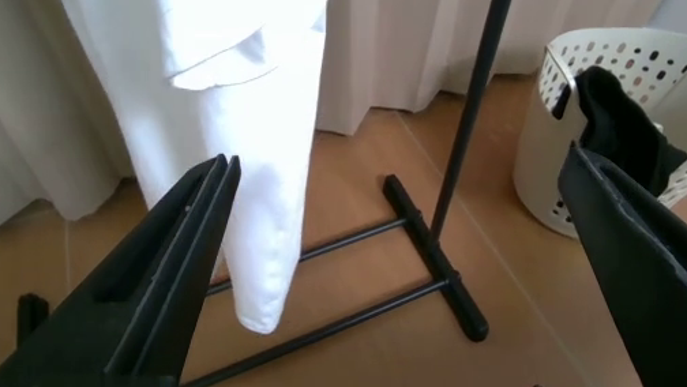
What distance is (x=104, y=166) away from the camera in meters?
0.942

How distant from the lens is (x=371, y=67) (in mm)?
1058

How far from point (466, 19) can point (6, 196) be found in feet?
3.481

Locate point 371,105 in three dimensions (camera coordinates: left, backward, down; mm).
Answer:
(-74, -1164, -232)

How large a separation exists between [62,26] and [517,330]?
932 mm

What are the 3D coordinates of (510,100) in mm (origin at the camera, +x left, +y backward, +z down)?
(-477, -1244, -268)

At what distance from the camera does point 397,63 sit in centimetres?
105.7

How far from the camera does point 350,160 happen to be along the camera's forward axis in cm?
110.3

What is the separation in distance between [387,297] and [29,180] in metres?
0.754

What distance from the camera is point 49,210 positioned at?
1012mm

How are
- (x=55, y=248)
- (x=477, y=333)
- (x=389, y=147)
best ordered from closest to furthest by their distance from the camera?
(x=477, y=333), (x=55, y=248), (x=389, y=147)

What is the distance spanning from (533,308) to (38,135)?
0.967m

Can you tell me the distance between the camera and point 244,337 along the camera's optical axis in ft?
2.729

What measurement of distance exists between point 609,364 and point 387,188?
0.555m

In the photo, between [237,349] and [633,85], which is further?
[633,85]

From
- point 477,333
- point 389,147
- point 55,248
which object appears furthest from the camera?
point 389,147

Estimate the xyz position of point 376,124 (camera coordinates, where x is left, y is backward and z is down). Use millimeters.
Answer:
(-90, -1182, -184)

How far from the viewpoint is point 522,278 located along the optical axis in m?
0.892

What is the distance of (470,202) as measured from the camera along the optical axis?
40.12 inches

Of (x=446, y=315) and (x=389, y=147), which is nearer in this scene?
(x=446, y=315)

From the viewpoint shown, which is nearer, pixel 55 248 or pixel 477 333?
pixel 477 333

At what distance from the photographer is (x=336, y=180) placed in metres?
1.063

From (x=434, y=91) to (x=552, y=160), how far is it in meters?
0.417
